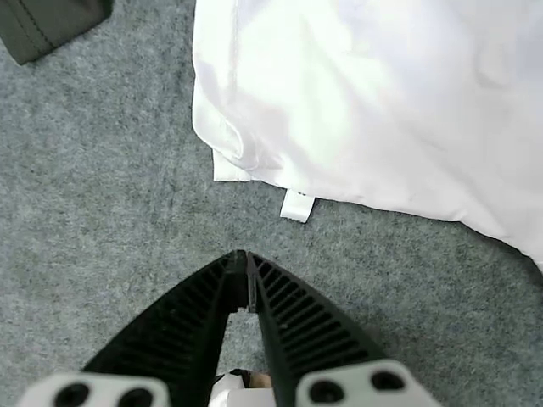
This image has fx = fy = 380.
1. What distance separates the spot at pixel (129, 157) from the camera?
20.2 cm.
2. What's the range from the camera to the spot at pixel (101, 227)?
Somewhere near 21.3 cm.
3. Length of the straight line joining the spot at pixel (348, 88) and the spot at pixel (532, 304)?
Around 16.6 cm, point to point.
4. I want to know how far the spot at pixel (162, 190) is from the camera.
That's 20.6 cm.
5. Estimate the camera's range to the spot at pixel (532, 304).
Around 22.3 cm.
